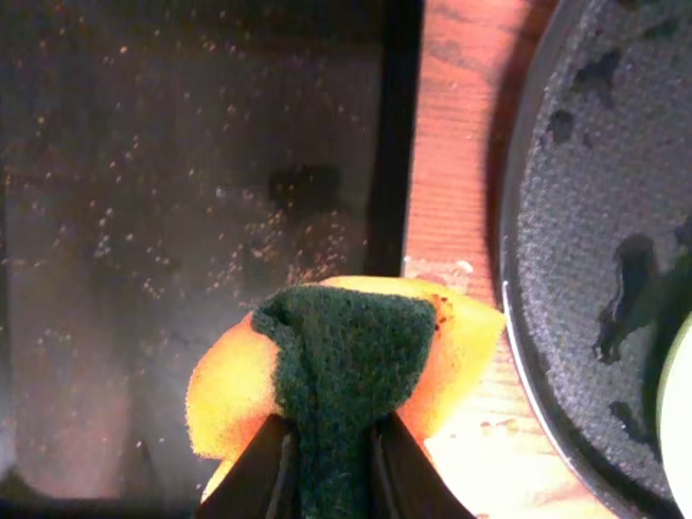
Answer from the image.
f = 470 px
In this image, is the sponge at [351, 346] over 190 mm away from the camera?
No

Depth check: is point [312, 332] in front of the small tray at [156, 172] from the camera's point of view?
Yes

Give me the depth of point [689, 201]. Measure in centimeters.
22.0 cm or so.

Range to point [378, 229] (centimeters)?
Depth: 20.8 cm.

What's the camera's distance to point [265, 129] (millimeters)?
Estimated at 197 mm.

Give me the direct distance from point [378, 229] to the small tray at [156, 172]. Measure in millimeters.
About 98 mm.

